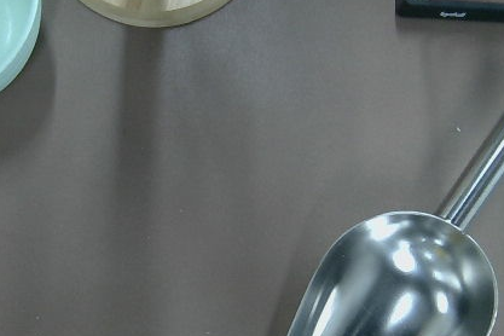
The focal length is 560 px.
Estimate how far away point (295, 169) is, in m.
0.352
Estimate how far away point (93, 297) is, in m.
0.346
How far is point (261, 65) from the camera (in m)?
0.360
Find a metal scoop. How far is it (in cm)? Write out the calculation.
Pixel: (395, 316)
Edge pixels: (381, 215), (491, 325)
Apparent span = sqrt((491 - 381)**2 + (325 - 215)**2) = 156 px
Physical span ~ 8.2 cm
Depth = focal length * physical span / apparent span = 560 * 8.2 / 156 = 29.4 cm
